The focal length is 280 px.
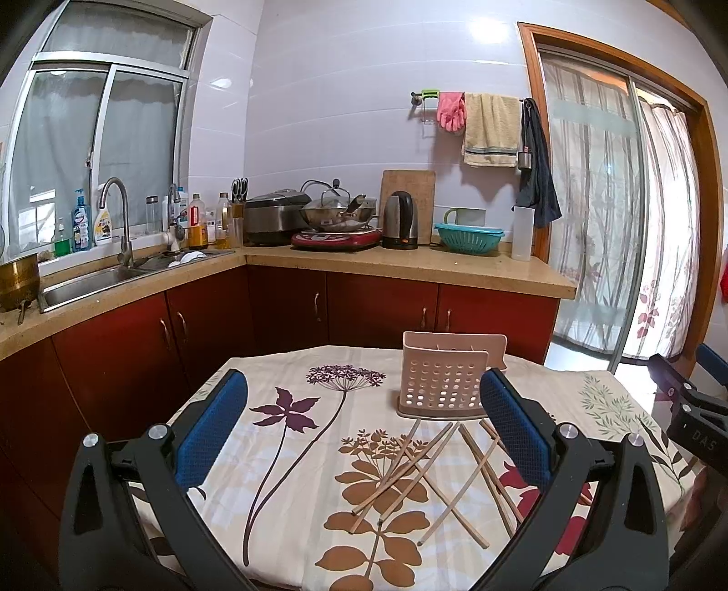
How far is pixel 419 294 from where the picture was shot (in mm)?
814

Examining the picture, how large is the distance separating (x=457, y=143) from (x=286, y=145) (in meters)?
0.962

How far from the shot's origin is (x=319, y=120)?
4.361 feet

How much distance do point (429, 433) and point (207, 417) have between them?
0.430 metres

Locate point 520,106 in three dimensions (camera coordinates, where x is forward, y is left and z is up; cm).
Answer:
(90.2, -70.5, 84.0)

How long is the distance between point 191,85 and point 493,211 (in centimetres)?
181.5

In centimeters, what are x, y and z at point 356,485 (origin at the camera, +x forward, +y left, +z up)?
(32.2, 1.0, -26.6)

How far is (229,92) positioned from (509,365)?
6.583 ft

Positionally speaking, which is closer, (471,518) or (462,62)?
(471,518)

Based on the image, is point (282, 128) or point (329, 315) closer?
point (329, 315)

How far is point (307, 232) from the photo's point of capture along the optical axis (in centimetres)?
109.2

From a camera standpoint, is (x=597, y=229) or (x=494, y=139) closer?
(x=494, y=139)

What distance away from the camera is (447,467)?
0.347 meters

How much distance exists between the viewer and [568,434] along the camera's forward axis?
60 millimetres

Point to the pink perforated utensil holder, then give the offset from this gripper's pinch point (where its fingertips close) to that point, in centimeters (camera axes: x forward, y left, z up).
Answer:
(442,379), offset (29.8, -12.9, -10.5)

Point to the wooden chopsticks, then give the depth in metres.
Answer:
(437, 492), 0.302 metres

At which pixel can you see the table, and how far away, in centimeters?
[291, 377], 57.8 centimeters

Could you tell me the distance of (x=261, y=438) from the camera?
0.398m

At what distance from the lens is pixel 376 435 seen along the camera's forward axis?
42.3 cm

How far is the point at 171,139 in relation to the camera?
46.69 inches
